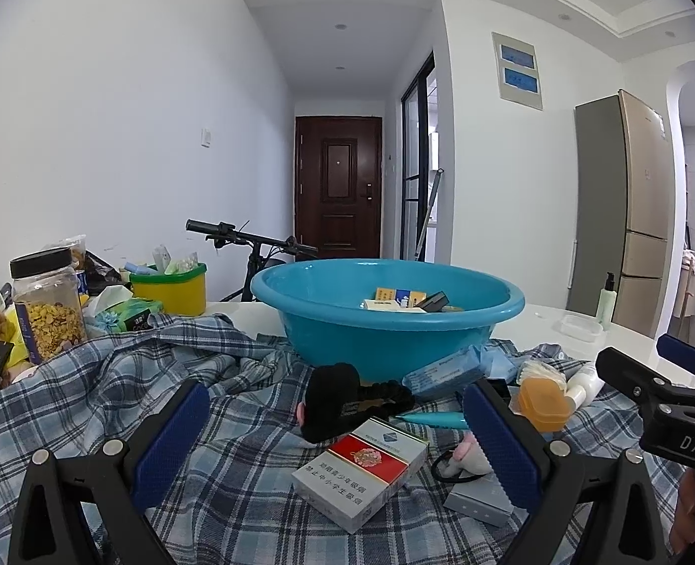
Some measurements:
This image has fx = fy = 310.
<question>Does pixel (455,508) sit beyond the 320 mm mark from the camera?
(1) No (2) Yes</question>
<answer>(1) No</answer>
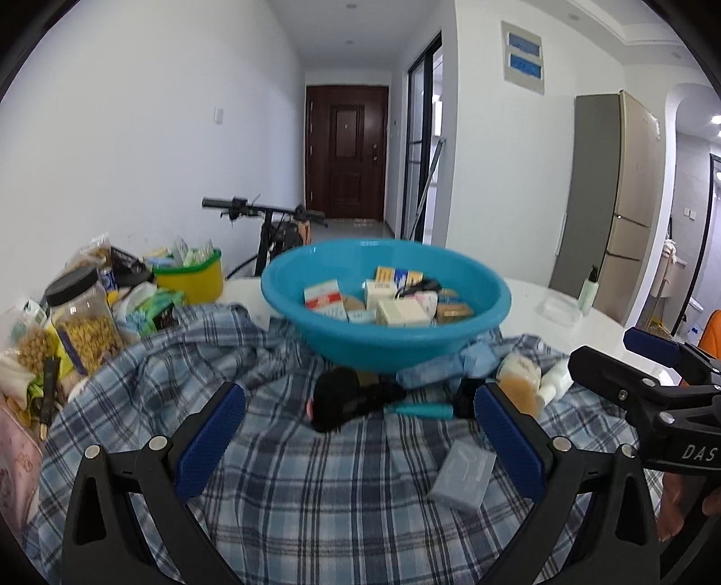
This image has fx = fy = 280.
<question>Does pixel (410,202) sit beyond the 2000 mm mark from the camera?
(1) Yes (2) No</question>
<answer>(1) Yes</answer>
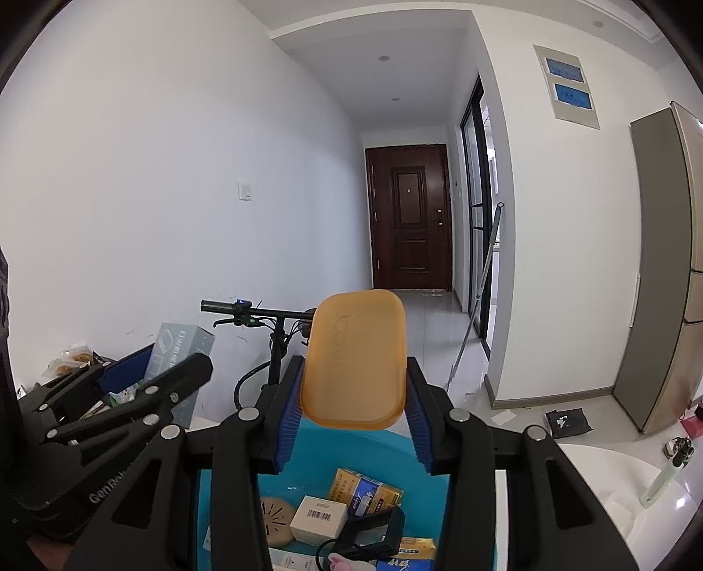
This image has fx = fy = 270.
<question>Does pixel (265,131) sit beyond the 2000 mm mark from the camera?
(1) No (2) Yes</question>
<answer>(1) No</answer>
